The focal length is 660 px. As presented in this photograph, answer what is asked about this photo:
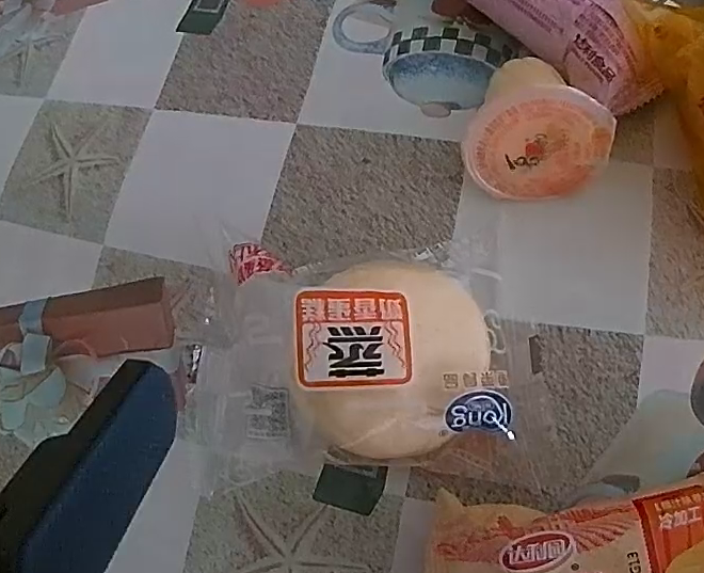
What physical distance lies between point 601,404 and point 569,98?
0.095 metres

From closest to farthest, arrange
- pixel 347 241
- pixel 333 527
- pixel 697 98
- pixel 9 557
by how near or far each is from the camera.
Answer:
pixel 9 557, pixel 697 98, pixel 333 527, pixel 347 241

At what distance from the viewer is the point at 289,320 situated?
0.170 meters

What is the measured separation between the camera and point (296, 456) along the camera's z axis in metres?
0.206

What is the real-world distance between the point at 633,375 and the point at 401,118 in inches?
4.80

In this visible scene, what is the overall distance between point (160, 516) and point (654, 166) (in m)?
0.209

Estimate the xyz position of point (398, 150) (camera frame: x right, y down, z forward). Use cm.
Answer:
(1.6, -4.8, 23.0)

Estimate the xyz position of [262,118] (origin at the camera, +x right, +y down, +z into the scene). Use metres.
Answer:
(-0.035, -0.064, 0.246)

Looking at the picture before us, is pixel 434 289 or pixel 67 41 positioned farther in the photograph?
pixel 67 41

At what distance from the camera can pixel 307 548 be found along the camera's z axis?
0.642ft

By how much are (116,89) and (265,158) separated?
86 mm

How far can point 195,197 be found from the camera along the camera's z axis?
9.54 inches

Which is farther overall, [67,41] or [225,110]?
[67,41]

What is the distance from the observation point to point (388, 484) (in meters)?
0.197

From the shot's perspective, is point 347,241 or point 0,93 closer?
point 347,241

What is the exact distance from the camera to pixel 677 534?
14.5 centimetres

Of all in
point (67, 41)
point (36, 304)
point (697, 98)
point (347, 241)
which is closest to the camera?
point (697, 98)

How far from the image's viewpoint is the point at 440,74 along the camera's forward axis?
23.6cm

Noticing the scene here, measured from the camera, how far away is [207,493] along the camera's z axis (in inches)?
8.19

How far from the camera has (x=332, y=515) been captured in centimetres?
19.8

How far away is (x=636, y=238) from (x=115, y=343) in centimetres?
18.7

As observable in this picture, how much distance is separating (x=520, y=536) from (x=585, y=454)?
0.150 ft

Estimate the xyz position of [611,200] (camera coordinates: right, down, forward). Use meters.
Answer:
(0.088, -0.028, 0.208)
